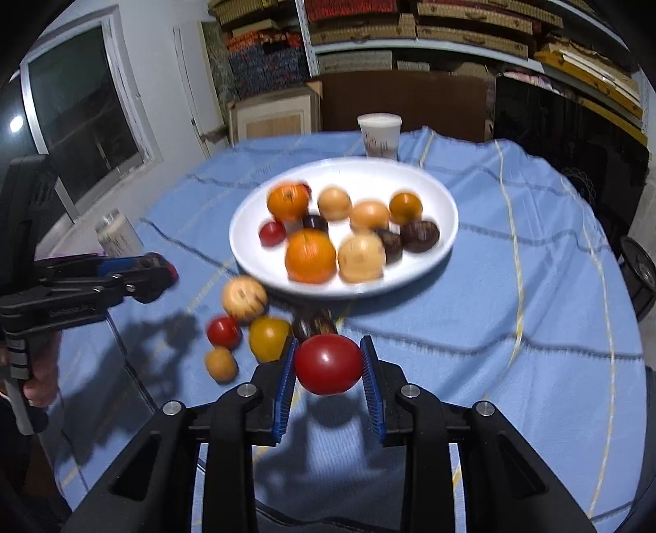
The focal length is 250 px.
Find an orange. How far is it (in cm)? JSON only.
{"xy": [310, 256], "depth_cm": 21.0}
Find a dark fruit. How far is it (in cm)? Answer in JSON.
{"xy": [420, 235], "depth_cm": 22.9}
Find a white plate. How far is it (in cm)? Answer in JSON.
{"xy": [363, 178], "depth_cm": 34.8}
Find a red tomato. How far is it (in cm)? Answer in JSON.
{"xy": [329, 359], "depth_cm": 10.2}
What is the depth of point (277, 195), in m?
0.252
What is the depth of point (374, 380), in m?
0.083
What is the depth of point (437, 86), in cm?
82.8
